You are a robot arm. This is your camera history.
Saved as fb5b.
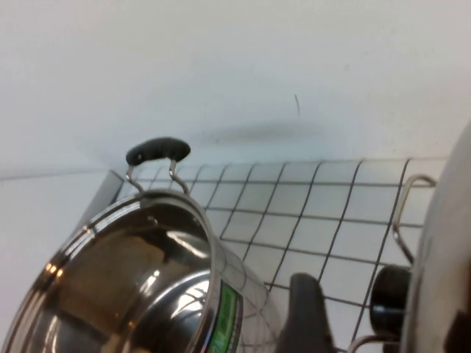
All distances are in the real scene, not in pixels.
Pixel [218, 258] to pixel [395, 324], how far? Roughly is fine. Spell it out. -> fifteen centimetres
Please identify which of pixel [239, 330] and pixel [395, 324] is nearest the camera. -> pixel [395, 324]
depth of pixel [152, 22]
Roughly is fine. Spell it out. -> forty-three centimetres
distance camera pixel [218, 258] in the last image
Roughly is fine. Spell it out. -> thirty-four centimetres
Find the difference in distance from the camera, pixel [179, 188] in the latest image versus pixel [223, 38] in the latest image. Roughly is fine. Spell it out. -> twenty-two centimetres
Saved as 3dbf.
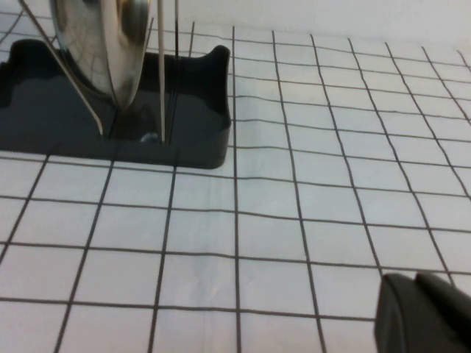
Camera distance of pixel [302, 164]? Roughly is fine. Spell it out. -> thirty-nine centimetres
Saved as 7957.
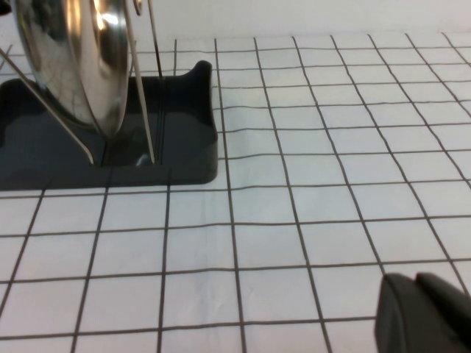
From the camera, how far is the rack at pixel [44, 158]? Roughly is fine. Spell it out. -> forty centimetres
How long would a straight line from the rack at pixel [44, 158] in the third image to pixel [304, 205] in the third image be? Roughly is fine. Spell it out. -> twenty-three centimetres
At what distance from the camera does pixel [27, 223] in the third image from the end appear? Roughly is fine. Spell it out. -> eighty-four centimetres
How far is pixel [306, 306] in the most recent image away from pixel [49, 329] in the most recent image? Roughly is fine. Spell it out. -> sixteen centimetres
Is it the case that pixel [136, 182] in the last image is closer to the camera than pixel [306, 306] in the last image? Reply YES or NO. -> NO
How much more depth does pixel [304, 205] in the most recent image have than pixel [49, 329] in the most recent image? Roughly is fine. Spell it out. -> eight centimetres
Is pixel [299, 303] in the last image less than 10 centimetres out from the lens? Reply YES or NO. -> NO
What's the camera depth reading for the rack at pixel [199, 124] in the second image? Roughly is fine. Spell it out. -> forty-one centimetres
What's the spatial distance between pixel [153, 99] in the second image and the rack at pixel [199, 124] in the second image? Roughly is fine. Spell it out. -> six centimetres
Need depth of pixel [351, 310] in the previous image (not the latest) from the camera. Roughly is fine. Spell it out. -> twenty-nine centimetres
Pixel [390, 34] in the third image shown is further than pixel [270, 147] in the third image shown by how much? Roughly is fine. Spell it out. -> eighteen centimetres
